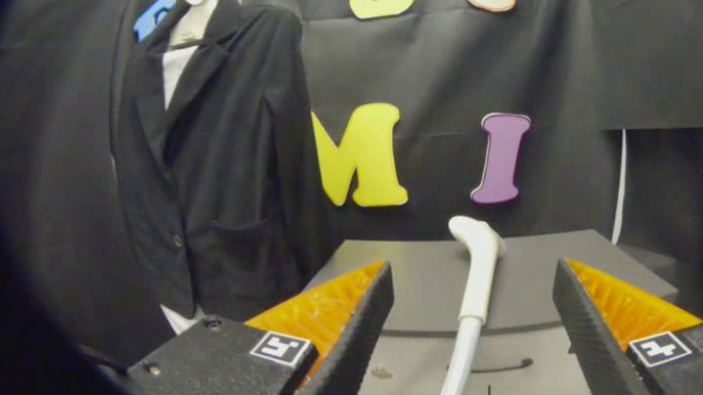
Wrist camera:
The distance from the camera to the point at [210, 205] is 478 mm.
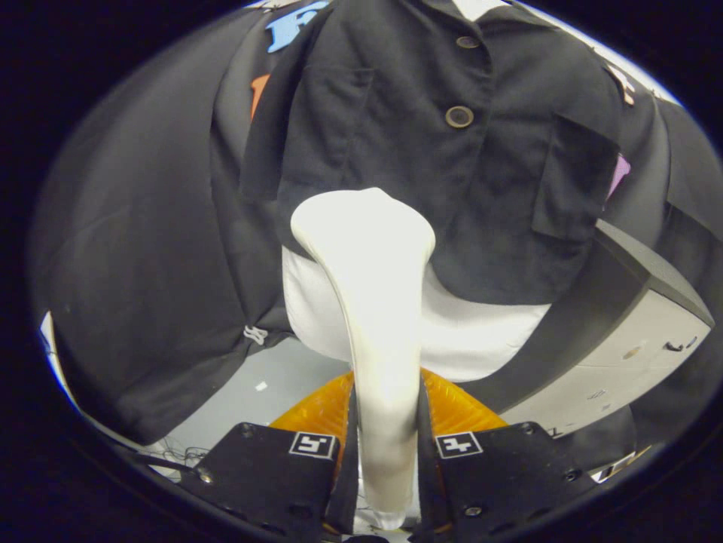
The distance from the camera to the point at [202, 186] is 688 mm.
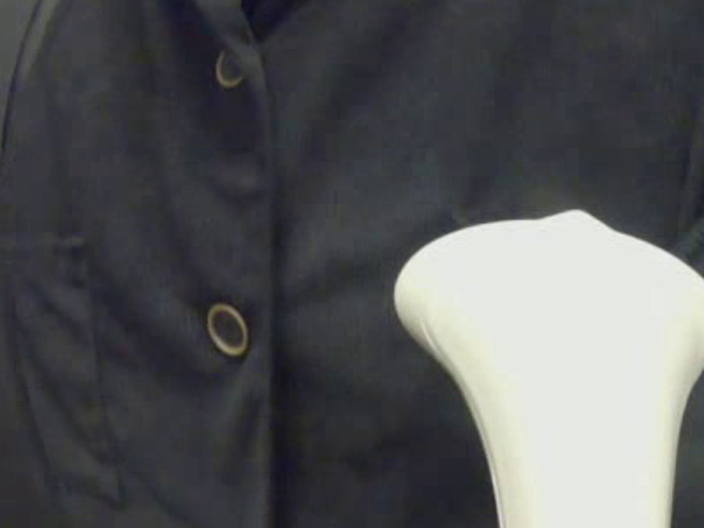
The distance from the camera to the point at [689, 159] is 181 mm.
